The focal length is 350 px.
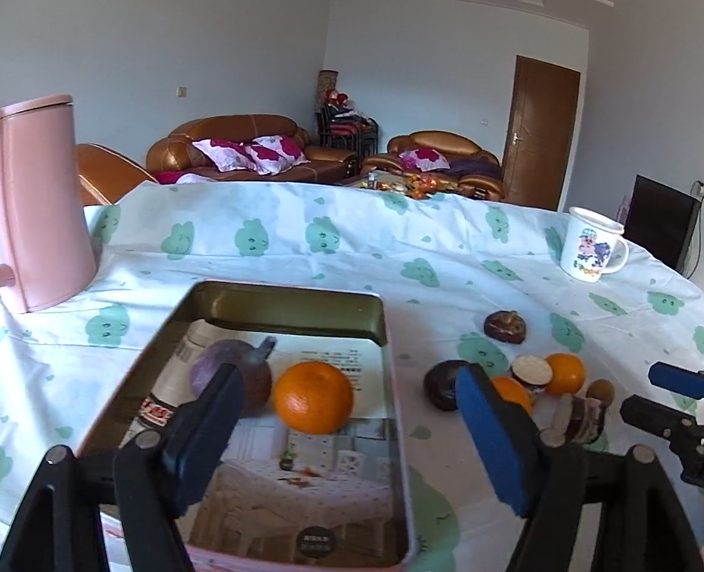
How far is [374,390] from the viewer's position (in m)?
0.232

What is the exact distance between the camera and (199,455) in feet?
0.229

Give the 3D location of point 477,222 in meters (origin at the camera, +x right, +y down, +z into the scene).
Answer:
(0.194, -0.097, 0.506)

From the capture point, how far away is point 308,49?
12.221ft

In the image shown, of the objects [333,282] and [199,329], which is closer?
[199,329]

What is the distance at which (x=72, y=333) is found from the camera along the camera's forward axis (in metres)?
0.230

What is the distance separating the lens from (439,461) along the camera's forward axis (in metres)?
0.184

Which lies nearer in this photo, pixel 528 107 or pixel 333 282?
pixel 333 282

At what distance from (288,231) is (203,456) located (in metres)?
0.392

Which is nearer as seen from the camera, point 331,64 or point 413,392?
point 413,392

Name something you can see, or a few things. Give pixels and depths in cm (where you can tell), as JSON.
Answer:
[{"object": "orange", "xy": [312, 397], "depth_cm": 18.1}, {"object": "pink tin tray", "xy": [395, 435]}, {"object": "white cartoon mug", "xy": [592, 246], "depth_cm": 42.4}, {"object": "purple round fruit", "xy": [256, 375], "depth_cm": 19.6}, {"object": "pink kettle", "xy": [28, 206]}]

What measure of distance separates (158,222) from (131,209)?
0.155 feet

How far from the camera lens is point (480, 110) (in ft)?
12.256

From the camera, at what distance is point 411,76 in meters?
3.838

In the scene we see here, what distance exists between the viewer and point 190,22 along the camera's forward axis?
2.053m

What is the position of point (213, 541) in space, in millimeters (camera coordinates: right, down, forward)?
(-66, 124, 124)

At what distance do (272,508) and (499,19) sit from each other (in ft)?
16.256

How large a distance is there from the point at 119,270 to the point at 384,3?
195.92 inches
